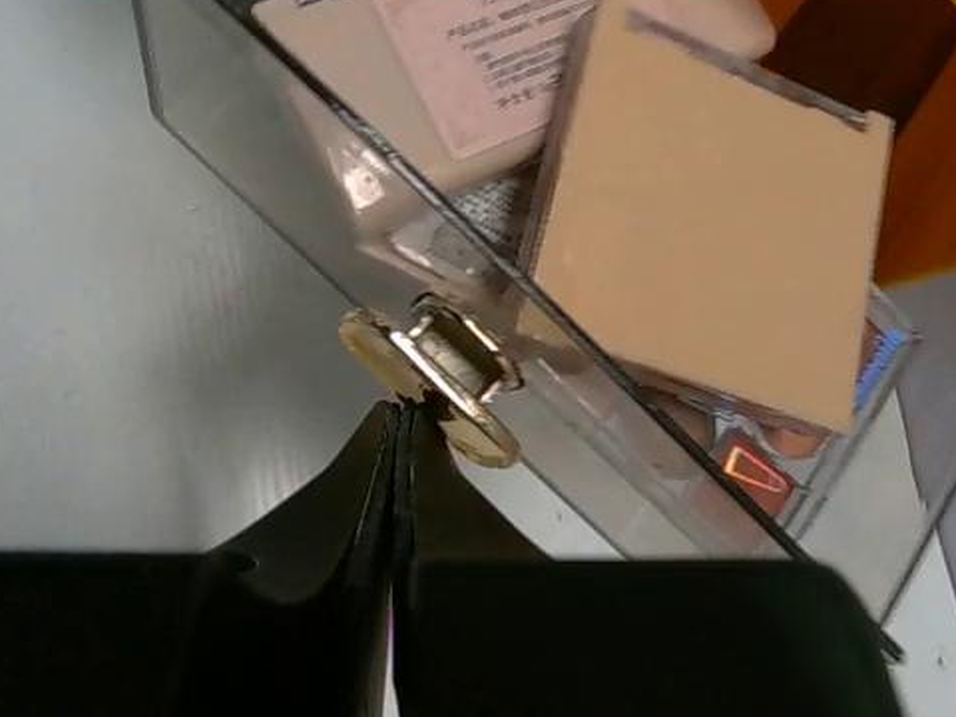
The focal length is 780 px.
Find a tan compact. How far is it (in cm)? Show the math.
Pixel: (706, 222)
Opposite edges: (541, 173), (871, 257)
Apparent size = √((871 - 541)² + (257 - 173)²) = 341 px
True size ≈ 6.5 cm
Depth = focal length · true size / apparent size = 780 · 6.5 / 341 = 14.9 cm
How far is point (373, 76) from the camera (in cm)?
13.9
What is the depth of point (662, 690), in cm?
3.1
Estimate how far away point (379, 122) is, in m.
0.14
